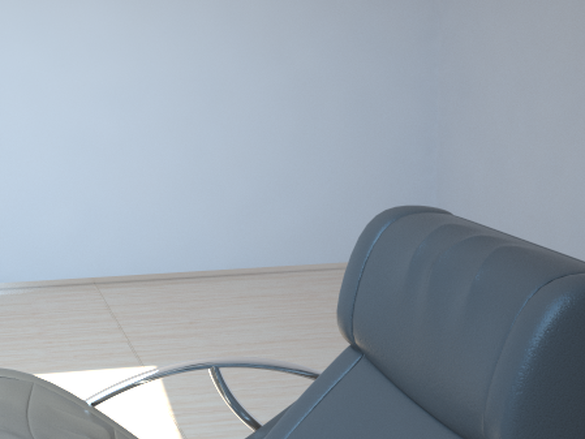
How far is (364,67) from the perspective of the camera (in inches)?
299

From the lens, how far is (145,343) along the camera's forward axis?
19.4ft

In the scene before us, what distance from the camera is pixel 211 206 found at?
7.44 metres

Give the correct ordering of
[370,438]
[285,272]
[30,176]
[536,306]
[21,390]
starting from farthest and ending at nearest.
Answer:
[285,272], [30,176], [21,390], [370,438], [536,306]

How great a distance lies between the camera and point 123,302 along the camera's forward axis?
22.2 ft

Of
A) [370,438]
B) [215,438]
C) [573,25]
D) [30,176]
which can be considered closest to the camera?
[370,438]

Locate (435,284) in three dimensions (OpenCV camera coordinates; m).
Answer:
(0.23, 0.11, 1.92)

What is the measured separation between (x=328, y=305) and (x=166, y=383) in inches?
67.5

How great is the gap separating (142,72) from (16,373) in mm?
4344

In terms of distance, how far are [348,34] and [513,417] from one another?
609 centimetres

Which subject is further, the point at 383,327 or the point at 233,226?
the point at 233,226

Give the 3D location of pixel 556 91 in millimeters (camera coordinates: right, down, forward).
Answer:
(1385, -671, 6307)

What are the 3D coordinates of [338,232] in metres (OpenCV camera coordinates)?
(0.30, 0.09, 7.72)

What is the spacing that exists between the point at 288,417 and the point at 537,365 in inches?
29.2

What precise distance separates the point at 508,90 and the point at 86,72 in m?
2.52

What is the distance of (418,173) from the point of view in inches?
308

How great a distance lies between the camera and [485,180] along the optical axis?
23.5 ft

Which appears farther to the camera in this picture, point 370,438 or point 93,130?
point 93,130

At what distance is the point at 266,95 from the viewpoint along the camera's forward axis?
743 cm

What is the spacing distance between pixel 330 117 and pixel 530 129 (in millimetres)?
1464

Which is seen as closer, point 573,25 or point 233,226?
point 573,25

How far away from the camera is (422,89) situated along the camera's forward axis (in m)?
7.73

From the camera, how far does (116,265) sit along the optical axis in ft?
24.0
